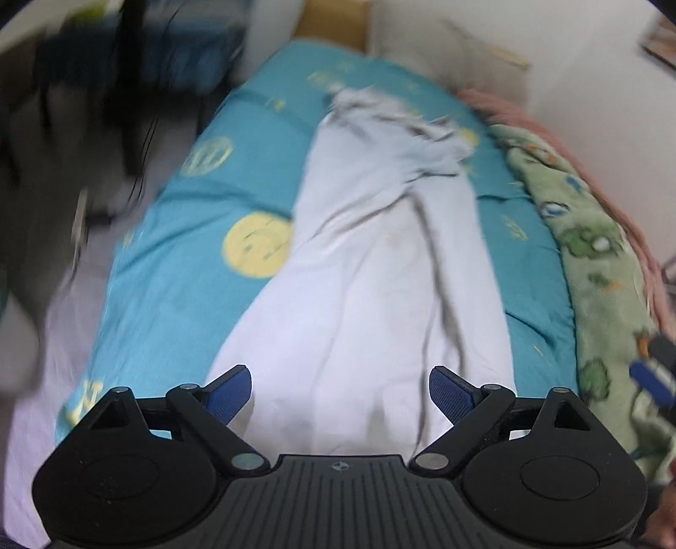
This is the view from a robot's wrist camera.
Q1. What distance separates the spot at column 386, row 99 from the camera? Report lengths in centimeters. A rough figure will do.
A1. The distance from the camera to the spot at column 386, row 99 is 53 centimeters.

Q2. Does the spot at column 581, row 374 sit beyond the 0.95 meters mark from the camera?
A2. no

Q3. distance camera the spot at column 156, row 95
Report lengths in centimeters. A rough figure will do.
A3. The depth of the spot at column 156, row 95 is 85 centimeters.

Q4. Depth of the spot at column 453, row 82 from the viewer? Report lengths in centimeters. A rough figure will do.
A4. Measured from the camera, the spot at column 453, row 82 is 85 centimeters away.

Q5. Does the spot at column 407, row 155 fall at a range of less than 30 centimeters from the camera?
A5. no

